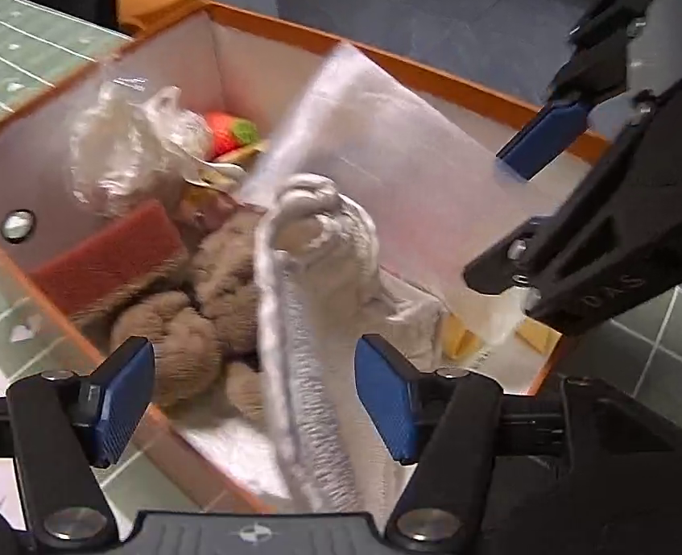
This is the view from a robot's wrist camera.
What is the depth value of the red-and-green toy at (232, 133) (millimetres)? Answer: 376 mm
Which is closer: the red sponge at (111, 260), the orange-rimmed white box at (421, 71)? Answer: The red sponge
Estimate the camera's range to the brown plush toy at (204, 304). Use millimetres. Answer: 252 mm
From this vantage point, how far off is pixel (29, 213) (millimetres)? Answer: 324 mm
